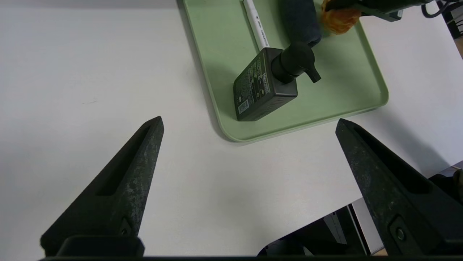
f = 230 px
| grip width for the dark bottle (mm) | 66 |
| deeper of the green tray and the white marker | green tray |
